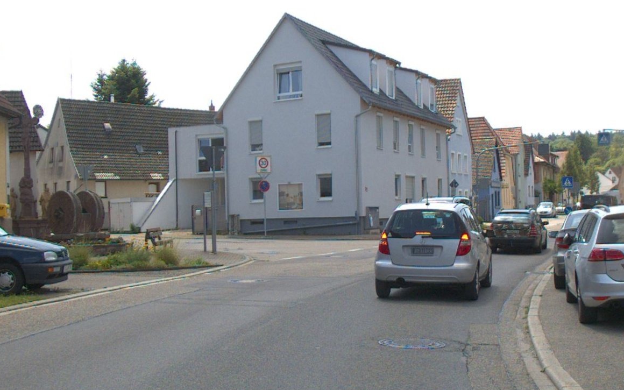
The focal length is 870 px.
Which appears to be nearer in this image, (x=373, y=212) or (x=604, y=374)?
(x=604, y=374)

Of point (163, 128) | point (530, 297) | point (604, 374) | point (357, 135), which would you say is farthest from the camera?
point (163, 128)

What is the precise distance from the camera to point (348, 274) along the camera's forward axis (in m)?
19.6

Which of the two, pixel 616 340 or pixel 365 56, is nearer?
pixel 616 340

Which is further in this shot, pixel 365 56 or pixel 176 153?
pixel 176 153

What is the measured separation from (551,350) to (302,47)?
38242 mm

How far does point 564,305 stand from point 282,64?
35.4 metres

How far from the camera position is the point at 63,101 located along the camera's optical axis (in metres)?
66.6

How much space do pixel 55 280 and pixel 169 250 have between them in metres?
6.50

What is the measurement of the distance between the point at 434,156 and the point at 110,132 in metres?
25.9

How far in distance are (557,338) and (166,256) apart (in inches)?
505

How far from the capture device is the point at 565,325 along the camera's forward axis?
11078 millimetres

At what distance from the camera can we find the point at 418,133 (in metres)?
53.4

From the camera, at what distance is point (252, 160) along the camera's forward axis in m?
48.2

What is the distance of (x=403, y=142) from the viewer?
5047 centimetres

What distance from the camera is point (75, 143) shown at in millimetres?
64741

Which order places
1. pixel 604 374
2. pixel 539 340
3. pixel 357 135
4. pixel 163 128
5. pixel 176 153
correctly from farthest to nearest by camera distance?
pixel 163 128 → pixel 176 153 → pixel 357 135 → pixel 539 340 → pixel 604 374

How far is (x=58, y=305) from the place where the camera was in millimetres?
13507

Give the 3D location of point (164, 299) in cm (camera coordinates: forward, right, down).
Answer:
(1446, -245, 166)

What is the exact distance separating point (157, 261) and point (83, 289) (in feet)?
16.9

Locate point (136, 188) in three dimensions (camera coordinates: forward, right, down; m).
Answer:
(65.78, -13.30, -0.48)

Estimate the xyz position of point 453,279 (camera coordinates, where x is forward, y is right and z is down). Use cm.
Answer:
(1415, 231, 131)

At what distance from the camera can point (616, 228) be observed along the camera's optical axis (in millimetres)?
10737
